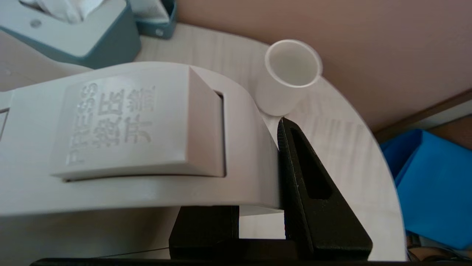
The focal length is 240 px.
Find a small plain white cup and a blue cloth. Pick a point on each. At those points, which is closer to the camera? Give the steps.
Small plain white cup: pixel (290, 73), depth ≈ 34.3 cm
Blue cloth: pixel (430, 163), depth ≈ 55.6 cm
Compare the depths: 34.3 < 55.6
Closer: small plain white cup
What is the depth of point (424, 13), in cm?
36.5
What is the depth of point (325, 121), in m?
0.400
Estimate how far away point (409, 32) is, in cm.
40.2
